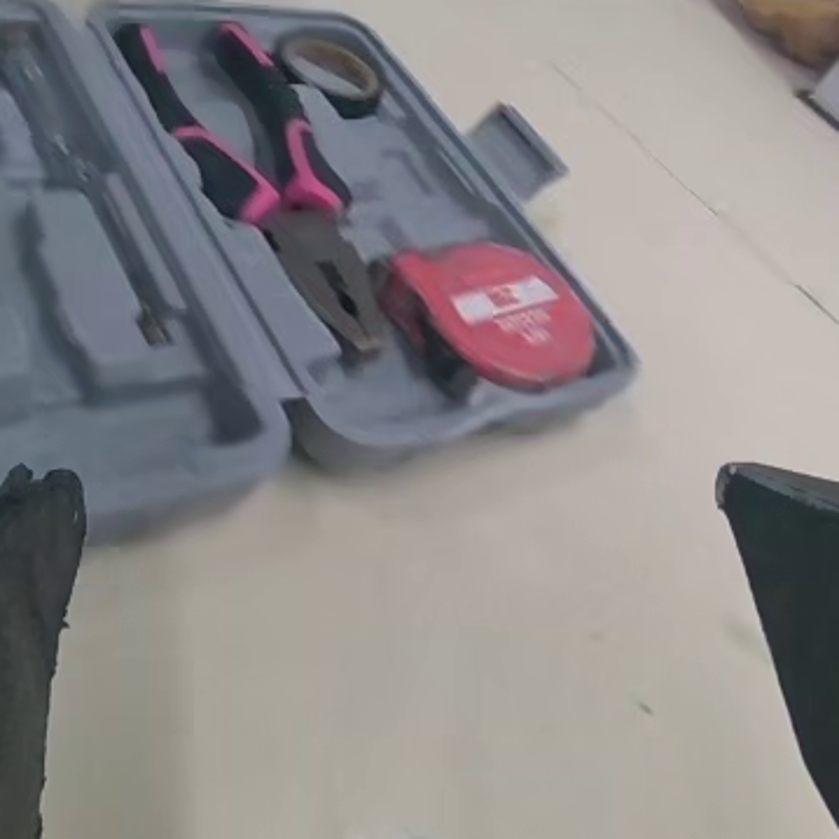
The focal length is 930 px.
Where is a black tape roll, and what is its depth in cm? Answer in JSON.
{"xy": [314, 59], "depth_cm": 37.2}
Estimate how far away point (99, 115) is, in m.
0.28
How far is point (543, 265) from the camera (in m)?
0.32
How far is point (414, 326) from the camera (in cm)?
28.3
